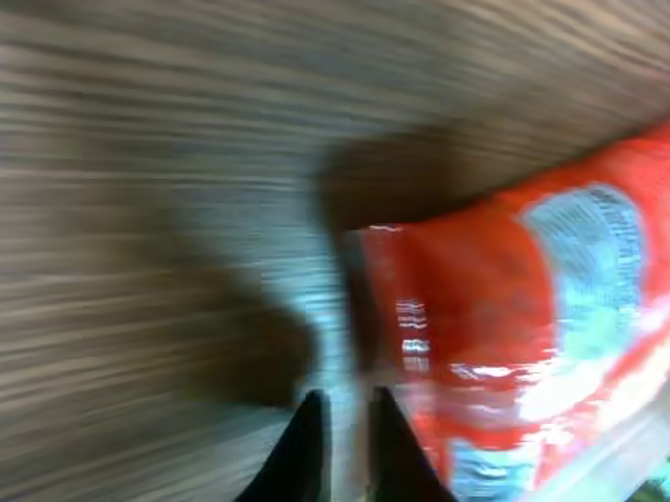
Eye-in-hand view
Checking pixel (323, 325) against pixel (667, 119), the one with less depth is pixel (323, 325).
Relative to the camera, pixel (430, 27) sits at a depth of 78 millimetres.
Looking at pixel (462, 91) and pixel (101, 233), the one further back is pixel (462, 91).
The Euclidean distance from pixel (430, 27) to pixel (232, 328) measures 63 millimetres.
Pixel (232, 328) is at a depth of 80 millimetres.
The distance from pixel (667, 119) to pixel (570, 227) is 94 millimetres.
